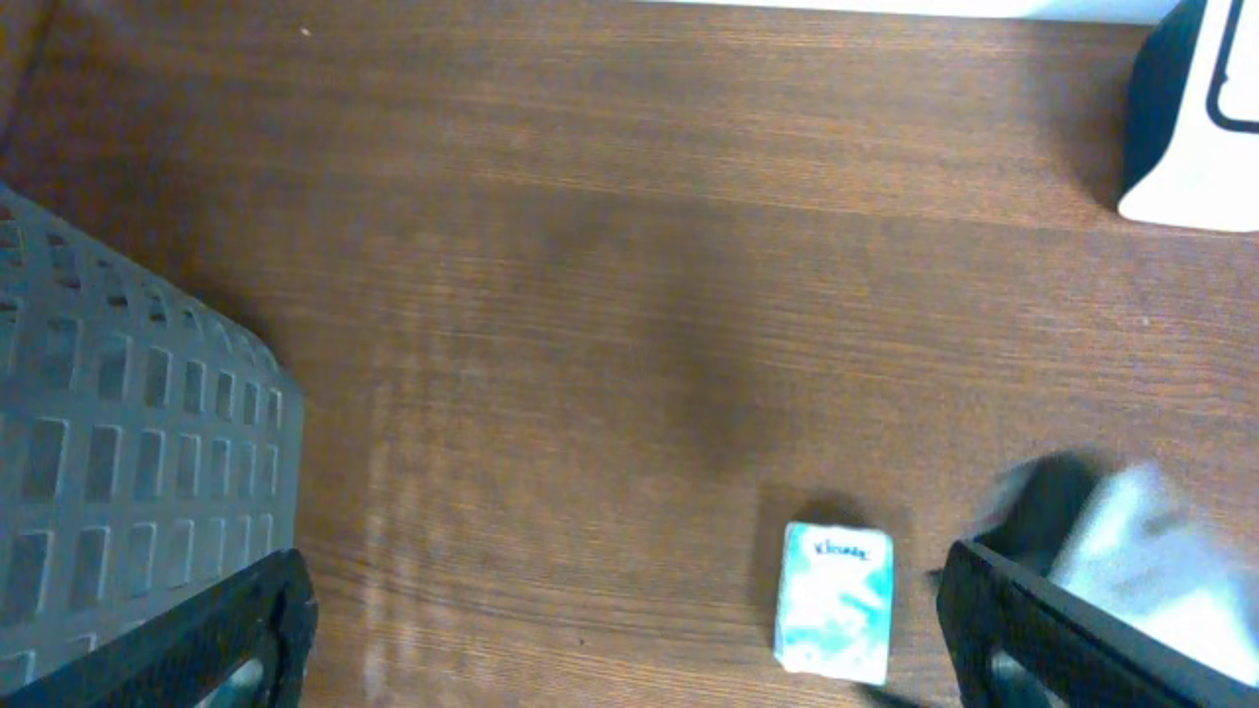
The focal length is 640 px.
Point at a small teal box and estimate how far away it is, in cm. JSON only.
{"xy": [833, 628], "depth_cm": 33.1}
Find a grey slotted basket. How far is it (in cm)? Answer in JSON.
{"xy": [150, 400], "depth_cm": 25.9}
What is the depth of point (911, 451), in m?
0.37
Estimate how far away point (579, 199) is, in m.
0.42
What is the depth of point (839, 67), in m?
0.43
